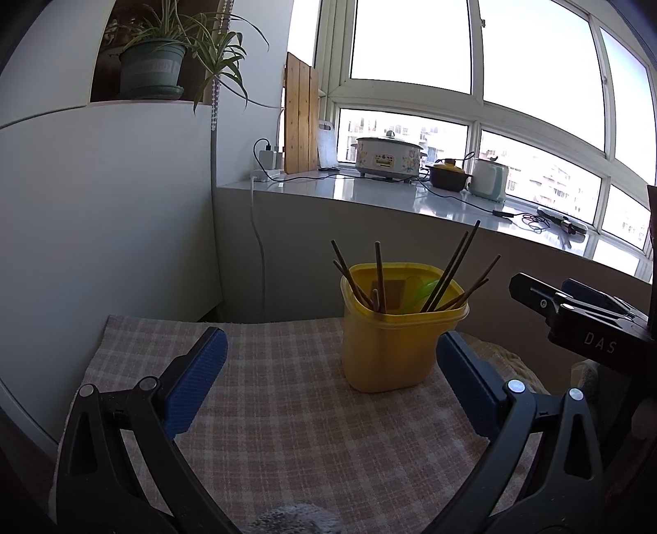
> In terms of depth, which comes first from the camera: pixel <274, 365> or pixel <387, 105>?
It's pixel <274, 365>.
> the camera and pixel <366, 366> more than 0.2 m apart? Write 1 for yes and 0 for no.
1
> How far away from the viewer does pixel <299, 316> sit?
That's 0.575 m.
> Can you tell how far pixel <124, 218> is from the camera?
Somewhere near 0.327 m.
